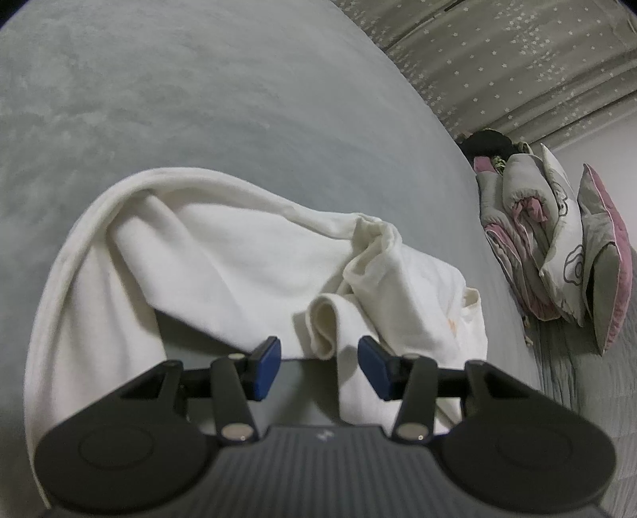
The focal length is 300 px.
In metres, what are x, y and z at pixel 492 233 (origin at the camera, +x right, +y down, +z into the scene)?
(0.541, -0.130, 0.839)

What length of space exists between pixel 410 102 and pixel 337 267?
2.861 feet

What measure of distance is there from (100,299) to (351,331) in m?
0.133

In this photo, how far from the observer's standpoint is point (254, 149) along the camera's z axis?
0.217 metres

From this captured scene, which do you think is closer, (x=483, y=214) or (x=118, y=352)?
(x=118, y=352)

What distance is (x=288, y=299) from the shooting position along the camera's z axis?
0.593 ft

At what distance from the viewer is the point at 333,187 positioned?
0.915 ft

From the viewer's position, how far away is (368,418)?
6.21 inches

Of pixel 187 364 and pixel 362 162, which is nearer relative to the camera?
pixel 187 364

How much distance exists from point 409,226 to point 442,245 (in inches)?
4.31

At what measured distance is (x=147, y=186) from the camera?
0.379ft

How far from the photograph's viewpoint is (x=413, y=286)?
0.189 m

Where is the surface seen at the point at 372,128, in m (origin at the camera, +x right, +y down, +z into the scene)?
(0.077, -0.234, 0.434)

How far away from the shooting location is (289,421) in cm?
15.2

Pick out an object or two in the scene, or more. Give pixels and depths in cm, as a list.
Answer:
- white sweatshirt [223, 255]: 15.6 cm
- rolled cuff [325, 326]: 17.7 cm
- rolled quilt [557, 238]: 71.9 cm
- starred curtain [497, 59]: 147.6 cm

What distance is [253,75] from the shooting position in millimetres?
256

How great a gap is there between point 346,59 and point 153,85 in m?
0.537

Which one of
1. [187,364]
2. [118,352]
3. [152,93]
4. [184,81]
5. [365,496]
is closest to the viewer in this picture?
[365,496]
